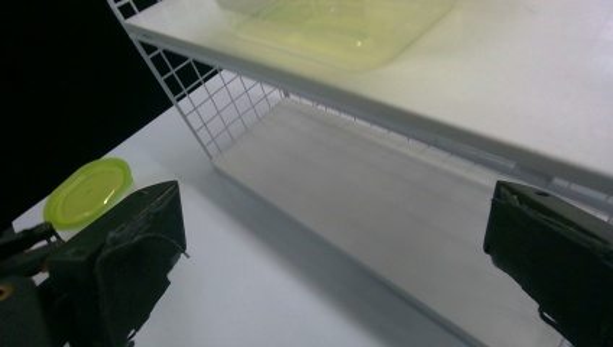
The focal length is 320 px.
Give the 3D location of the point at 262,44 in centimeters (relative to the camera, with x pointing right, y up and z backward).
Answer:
(-2.6, 7.8, -18.9)

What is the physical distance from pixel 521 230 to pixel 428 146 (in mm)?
293

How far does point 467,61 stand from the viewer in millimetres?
136

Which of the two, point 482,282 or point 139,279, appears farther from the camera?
point 482,282

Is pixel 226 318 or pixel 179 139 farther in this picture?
pixel 179 139

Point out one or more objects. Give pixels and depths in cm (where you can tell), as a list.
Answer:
- white wire rack (203, 109)
- round yellow-green lid (88, 191): 38.5 cm
- yellow-green rectangular container (340, 28): 18.0 cm

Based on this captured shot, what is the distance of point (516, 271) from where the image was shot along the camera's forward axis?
0.079m

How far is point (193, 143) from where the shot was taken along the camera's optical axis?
18.84 inches

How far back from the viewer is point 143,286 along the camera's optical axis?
0.228 ft

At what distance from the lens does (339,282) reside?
0.291 m

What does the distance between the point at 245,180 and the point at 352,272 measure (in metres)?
0.170

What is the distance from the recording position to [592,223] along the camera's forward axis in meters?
0.066

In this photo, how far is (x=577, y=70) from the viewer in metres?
0.118

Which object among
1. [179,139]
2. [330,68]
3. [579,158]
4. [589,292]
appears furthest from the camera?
[179,139]

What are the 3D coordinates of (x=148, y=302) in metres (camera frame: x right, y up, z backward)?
(-0.036, -0.030, -0.071)

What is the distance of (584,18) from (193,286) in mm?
355

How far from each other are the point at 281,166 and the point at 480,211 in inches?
8.58

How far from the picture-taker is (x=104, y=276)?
0.058m
